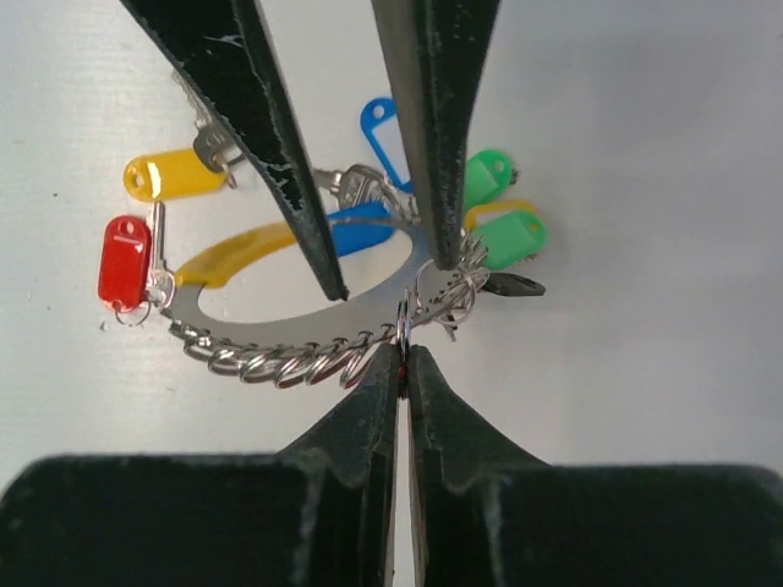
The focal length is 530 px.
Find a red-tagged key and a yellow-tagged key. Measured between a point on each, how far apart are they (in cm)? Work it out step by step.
Red-tagged key: pixel (129, 237), depth ≈ 25.7 cm
Yellow-tagged key: pixel (165, 176), depth ≈ 25.1 cm
Offset across the image ≈ 3.5 cm
Depth offset = 25.7 - 25.1 = 0.6 cm
Distance = √(offset across the image² + depth offset²) = √(3.5² + 0.6²) = 3.6 cm
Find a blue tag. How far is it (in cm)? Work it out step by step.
Position in the image: (381, 129)
Edges: (374, 99), (392, 183)
Apparent span = √((392 - 374)² + (183 - 99)²) = 86 px
Physical span ≈ 4.1 cm
Depth = focal length × physical span / apparent span = 530 × 4.1 / 86 = 25.3 cm
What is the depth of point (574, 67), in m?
0.26
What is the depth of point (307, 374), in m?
0.15
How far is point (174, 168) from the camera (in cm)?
25.1
